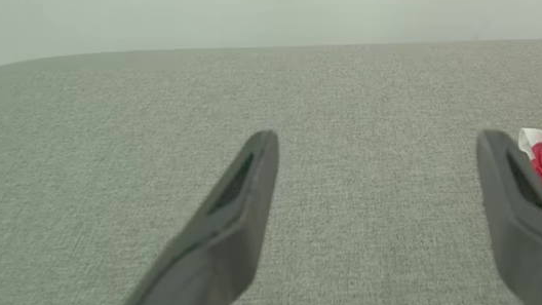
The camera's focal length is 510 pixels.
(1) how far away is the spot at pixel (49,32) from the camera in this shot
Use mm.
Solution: Approximately 610 mm.
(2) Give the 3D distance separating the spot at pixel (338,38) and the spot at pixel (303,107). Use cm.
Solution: I get 27.5 cm.
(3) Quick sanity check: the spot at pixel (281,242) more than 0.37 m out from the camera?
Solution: No.
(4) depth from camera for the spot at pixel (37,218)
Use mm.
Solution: The spot at pixel (37,218) sits about 272 mm away.
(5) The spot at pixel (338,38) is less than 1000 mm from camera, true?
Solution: Yes.
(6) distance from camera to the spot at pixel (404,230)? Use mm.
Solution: Close to 223 mm.
